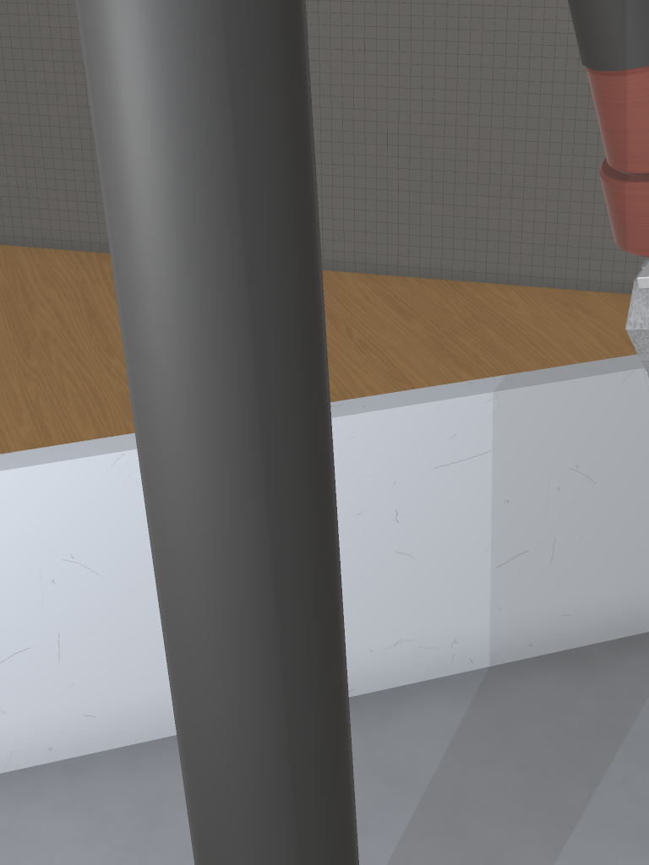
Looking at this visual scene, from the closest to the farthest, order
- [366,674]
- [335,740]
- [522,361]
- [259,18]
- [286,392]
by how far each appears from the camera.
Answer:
1. [259,18]
2. [286,392]
3. [335,740]
4. [366,674]
5. [522,361]

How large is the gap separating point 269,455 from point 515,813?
45.6cm

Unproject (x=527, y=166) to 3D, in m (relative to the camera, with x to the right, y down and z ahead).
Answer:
(0.493, -0.644, 3.464)

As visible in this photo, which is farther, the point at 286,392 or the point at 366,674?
the point at 366,674

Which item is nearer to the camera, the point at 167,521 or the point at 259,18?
the point at 259,18

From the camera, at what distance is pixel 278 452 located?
0.41 m

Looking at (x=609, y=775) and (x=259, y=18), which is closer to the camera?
(x=259, y=18)

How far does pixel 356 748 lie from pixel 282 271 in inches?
20.42

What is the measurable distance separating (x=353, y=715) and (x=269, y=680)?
1.460 ft

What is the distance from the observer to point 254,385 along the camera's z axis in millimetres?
394

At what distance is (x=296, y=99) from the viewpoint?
0.37m

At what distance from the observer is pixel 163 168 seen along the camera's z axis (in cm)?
36.4

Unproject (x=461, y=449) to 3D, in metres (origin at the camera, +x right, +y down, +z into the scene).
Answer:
(0.081, 0.010, 0.842)

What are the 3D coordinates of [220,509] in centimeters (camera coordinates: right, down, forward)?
(-3.0, 2.2, 41.1)

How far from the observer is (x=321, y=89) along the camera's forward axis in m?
3.52

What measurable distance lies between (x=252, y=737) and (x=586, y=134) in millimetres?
3115

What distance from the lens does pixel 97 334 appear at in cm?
335.6

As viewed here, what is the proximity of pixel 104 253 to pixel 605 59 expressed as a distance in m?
3.36

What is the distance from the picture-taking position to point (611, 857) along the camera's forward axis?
76.2 cm

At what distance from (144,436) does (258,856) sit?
0.16m

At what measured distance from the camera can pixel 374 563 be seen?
85.6 centimetres

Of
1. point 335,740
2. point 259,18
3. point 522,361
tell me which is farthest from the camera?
point 522,361

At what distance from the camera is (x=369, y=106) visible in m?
3.51
